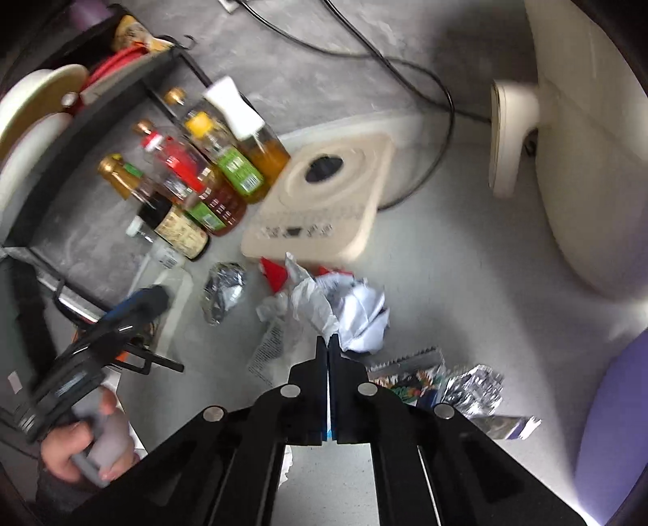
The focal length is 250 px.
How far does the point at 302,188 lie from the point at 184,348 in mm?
280

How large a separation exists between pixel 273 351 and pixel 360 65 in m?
0.356

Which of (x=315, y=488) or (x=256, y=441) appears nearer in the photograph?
(x=256, y=441)

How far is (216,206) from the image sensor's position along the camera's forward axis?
14.10 inches

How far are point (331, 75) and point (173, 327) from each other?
445 millimetres

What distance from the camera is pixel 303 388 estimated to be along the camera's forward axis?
8.4 centimetres

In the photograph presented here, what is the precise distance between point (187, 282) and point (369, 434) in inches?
15.09

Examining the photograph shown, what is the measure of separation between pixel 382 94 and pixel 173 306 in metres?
0.439

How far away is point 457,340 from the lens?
0.555 ft

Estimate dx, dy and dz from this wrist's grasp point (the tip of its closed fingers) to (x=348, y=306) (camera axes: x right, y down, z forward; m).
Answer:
(0.014, -0.019, 0.018)

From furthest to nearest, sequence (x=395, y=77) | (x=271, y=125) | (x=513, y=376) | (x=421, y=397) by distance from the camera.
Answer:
1. (x=271, y=125)
2. (x=395, y=77)
3. (x=513, y=376)
4. (x=421, y=397)

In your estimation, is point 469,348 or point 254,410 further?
point 469,348

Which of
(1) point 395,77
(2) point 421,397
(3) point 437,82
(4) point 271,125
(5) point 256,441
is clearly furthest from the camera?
(4) point 271,125

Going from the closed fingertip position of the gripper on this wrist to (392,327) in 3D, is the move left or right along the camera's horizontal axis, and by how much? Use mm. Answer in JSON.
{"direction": "right", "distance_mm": 56}

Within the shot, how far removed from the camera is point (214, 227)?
38.1 cm

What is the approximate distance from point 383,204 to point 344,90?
18.5cm

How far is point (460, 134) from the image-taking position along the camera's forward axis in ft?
0.843

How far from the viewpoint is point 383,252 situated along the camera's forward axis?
0.791ft

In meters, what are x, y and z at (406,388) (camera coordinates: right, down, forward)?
(0.045, 0.062, 0.123)

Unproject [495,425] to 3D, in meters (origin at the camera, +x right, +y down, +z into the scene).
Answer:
(0.122, 0.106, 0.121)

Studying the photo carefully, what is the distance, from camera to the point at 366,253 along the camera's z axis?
25.0cm

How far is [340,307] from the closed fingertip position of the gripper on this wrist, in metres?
0.028

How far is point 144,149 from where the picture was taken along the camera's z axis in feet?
0.862

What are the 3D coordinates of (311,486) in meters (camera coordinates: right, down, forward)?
(-0.011, 0.176, 0.153)

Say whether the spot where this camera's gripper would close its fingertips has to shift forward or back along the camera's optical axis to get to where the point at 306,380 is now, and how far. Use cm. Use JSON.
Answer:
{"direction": "back", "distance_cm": 4.1}

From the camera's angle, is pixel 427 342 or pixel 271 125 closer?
pixel 427 342

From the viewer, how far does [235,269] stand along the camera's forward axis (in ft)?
0.939
